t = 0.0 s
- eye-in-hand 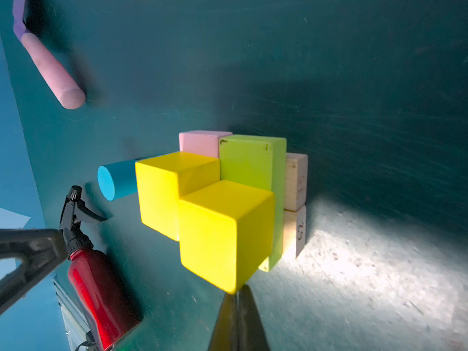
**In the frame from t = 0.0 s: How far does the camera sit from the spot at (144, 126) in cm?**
20.0

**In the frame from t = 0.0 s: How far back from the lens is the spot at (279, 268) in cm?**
14.4

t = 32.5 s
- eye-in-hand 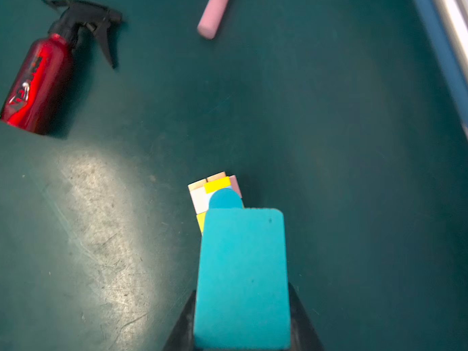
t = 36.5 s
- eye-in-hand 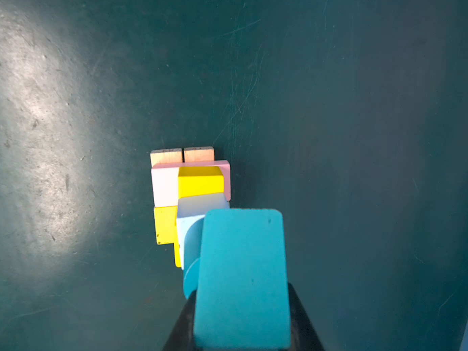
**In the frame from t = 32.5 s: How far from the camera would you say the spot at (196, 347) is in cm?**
6.8

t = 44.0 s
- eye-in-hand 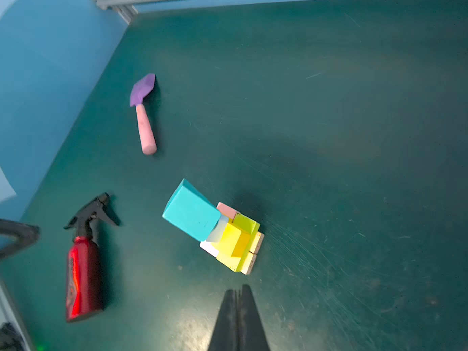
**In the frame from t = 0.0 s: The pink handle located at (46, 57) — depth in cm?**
24.8

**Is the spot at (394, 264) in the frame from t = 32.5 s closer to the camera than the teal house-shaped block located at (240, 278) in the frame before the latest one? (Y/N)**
N

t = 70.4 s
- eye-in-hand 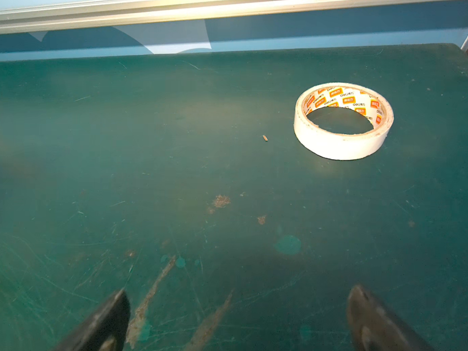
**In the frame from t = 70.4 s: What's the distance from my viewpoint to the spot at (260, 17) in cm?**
36.3

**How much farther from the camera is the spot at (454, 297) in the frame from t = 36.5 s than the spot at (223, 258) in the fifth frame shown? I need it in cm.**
13.9

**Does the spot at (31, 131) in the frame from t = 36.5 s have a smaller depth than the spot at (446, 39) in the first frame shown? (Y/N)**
N

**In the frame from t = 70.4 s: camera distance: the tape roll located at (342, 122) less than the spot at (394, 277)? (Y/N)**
N

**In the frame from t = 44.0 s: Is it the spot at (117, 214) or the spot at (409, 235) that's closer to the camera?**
spot at (409, 235)

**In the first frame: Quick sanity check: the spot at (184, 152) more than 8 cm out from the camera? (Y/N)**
Y

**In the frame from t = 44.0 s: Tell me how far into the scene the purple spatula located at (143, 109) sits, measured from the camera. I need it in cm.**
44.9

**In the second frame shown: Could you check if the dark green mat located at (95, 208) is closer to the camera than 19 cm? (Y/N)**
N

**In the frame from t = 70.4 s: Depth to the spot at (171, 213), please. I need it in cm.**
20.9

